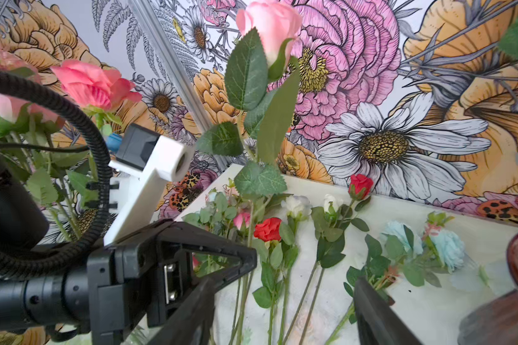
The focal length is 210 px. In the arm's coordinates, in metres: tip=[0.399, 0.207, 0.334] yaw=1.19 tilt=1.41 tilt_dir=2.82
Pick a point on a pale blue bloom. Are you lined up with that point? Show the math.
Pale blue bloom: pixel (447, 242)
Where the gripper would land, going straight down: below the picture
Error right in the picture ≈ 0.201 m
Error up in the picture ≈ 0.167 m
Picture right, in the arm's axes = (cos(yaw), sin(yaw)) = (cos(1.19), sin(1.19)) = (0.372, 0.928)
Picture up, in the arm's axes = (-sin(yaw), cos(yaw)) = (-0.928, 0.372)
Move = error right × picture right + error up × picture up = 0.201 × (0.372, 0.928) + 0.167 × (-0.928, 0.372) = (-0.080, 0.249) m
Goal = tip + move = (0.399, 0.207) + (-0.080, 0.249) = (0.319, 0.456) m
Distance to move = √((-0.080)² + 0.249²) = 0.262 m
Lined up (within 0.02 m)? 0.262 ≥ 0.02, so no
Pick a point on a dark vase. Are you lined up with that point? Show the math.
Dark vase: pixel (513, 319)
Where the gripper would land, going straight down: below the picture
Error right in the picture ≈ 0.172 m
Error up in the picture ≈ 0.034 m
Picture right, in the arm's axes = (cos(yaw), sin(yaw)) = (cos(1.19), sin(1.19)) = (0.372, 0.928)
Picture up, in the arm's axes = (-sin(yaw), cos(yaw)) = (-0.928, 0.372)
Move = error right × picture right + error up × picture up = 0.172 × (0.372, 0.928) + 0.034 × (-0.928, 0.372) = (0.032, 0.172) m
Goal = tip + move = (0.399, 0.207) + (0.032, 0.172) = (0.431, 0.379) m
Distance to move = √(0.032² + 0.172²) = 0.175 m
Lined up (within 0.02 m)? 0.175 ≥ 0.02, so no
